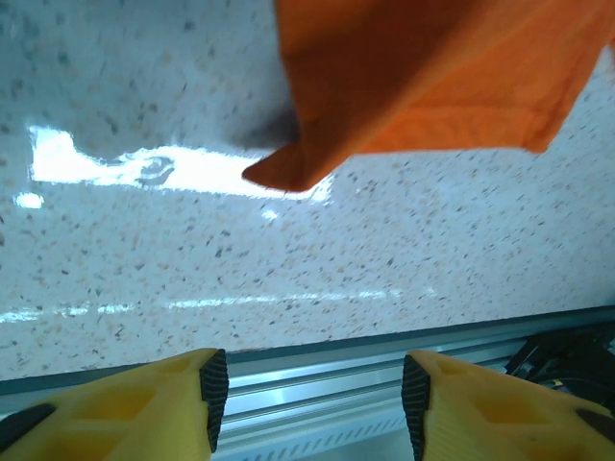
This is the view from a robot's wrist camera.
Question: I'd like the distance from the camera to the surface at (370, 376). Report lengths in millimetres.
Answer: 288 mm

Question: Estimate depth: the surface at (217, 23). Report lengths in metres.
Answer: 0.111 m

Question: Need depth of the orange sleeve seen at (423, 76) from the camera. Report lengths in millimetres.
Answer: 119 mm

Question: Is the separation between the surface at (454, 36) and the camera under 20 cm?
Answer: yes

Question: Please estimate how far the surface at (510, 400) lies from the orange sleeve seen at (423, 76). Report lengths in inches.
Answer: 3.8 in

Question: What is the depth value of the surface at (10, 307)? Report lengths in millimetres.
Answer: 138 mm

